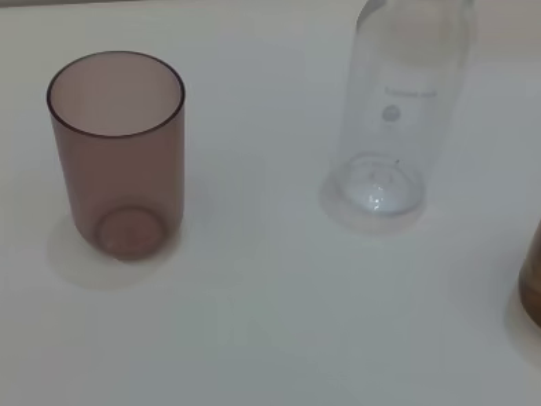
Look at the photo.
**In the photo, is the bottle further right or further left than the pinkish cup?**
right

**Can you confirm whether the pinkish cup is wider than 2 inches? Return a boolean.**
true

